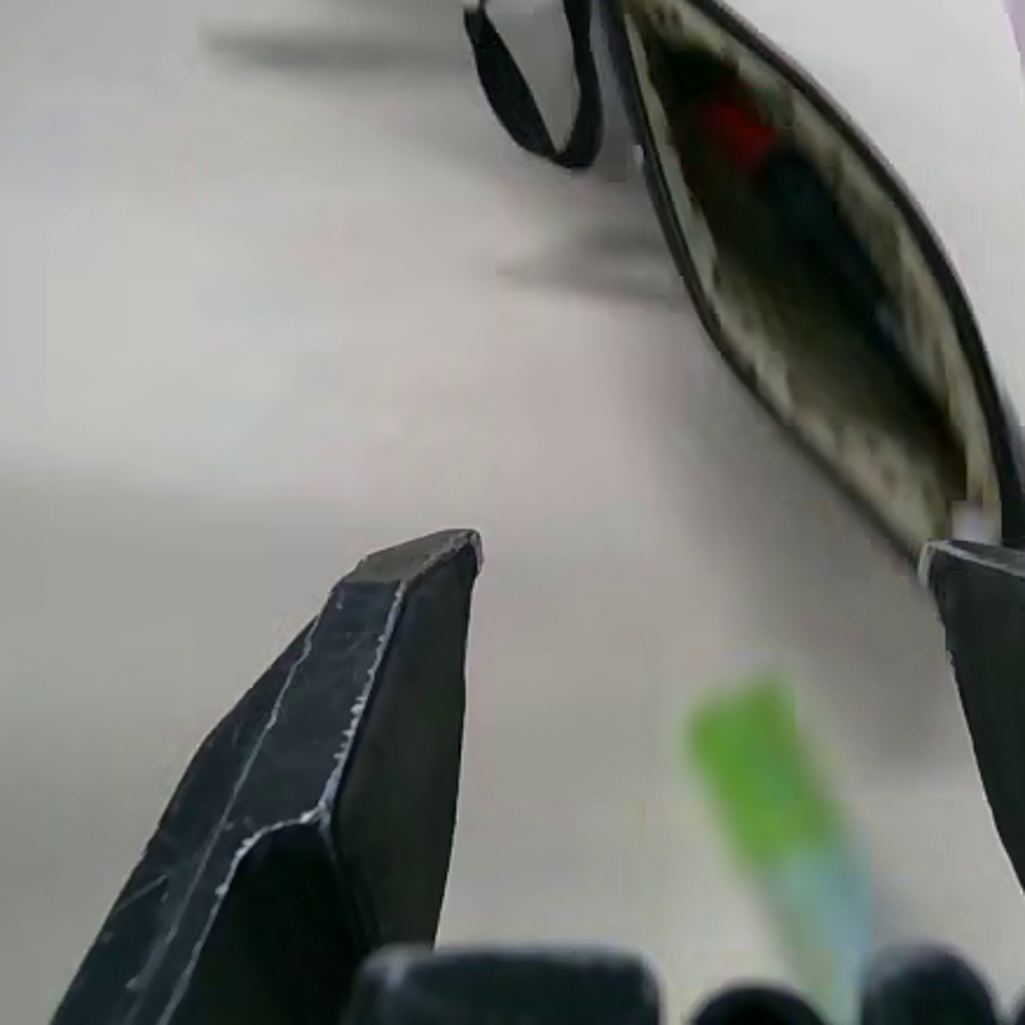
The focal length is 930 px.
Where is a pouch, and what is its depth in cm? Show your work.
Pixel: (700, 83)
Edges: (685, 284), (852, 127)
Apparent size = sqrt((852 - 685)**2 + (284 - 127)**2) = 229 px
Physical size ~ 5.0 cm
Distance from the camera = focal length * physical size / apparent size = 930 * 5.0 / 229 = 20.3 cm
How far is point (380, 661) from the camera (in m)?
0.07
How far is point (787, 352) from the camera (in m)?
0.20
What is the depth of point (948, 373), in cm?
18.4
